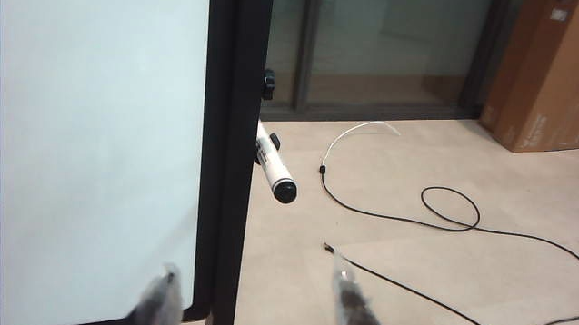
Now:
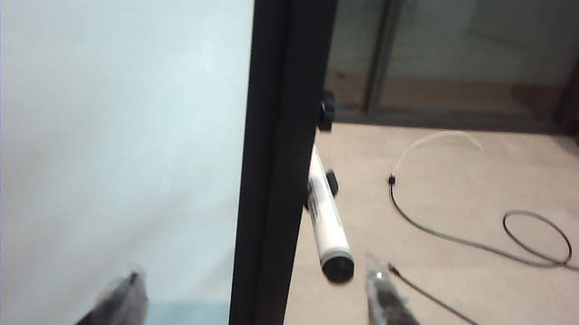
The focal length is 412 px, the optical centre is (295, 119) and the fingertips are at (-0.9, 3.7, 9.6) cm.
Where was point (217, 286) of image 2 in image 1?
[182, 239]
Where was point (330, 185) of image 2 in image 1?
[274, 142]
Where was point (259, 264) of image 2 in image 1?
[219, 211]
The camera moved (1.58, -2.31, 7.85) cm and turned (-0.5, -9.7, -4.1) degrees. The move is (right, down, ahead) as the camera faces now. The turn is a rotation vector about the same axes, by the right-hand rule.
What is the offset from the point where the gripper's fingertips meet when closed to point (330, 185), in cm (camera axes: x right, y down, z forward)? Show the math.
In image 1: (274, 142)
Lens distortion: small
Corrected for the turn = (274, 142) rotated by (0.5, 9.7, 4.1) degrees = (342, 139)
Parallax in y = 139 − 185 = -46 px
Pixels from centre = 139 − 119 = 20 px
Depth = (focal length × move down − pixels from centre × move ahead) ÷ parallax = (412 × (-2.31) − 20 × 7.85) ÷ (-46) = (-951.72 − 157) ÷ (-46) = -1108.72 ÷ (-46) = 24.1 cm
Right of the camera = (x − centre x) × depth ÷ focal length = (330 − 295) × 24.1 ÷ 412 = 2.0 cm
Down from the camera = (y − centre y) × depth ÷ focal length = (185 − 119) × 24.1 ÷ 412 = 3.9 cm
From the fingertips = (right, down, depth) − fingertips = (2.0, 3.9, 24.1) − (-0.9, 3.7, 9.6) = (2.9, 0.2, 14.5) cm
If I closed now, would that point be between the fingertips? no
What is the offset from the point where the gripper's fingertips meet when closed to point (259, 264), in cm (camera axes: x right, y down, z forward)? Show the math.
In image 1: (219, 211)
Lens distortion: small
Corrected for the turn = (219, 211) rotated by (0.5, 9.7, 4.1) degrees = (284, 203)
Parallax in y = 203 − 264 = -61 px
Pixels from centre = 203 − 119 = 84 px
Depth = (focal length × move down − pixels from centre × move ahead) ÷ parallax = (412 × (-2.31) − 84 × 7.85) ÷ (-61) = (-951.72 − 659.4) ÷ (-61) = -1611.12 ÷ (-61) = 26.4 cm
Right of the camera = (x − centre x) × depth ÷ focal length = (259 − 295) × 26.4 ÷ 412 = -2.3 cm
Down from the camera = (y − centre y) × depth ÷ focal length = (264 − 119) × 26.4 ÷ 412 = 9.3 cm
From the fingertips = (right, down, depth) − fingertips = (-2.3, 9.3, 26.4) − (-0.9, 3.7, 9.6) = (-1.4, 5.6, 16.8) cm
If I closed now, would that point be between the fingertips? no
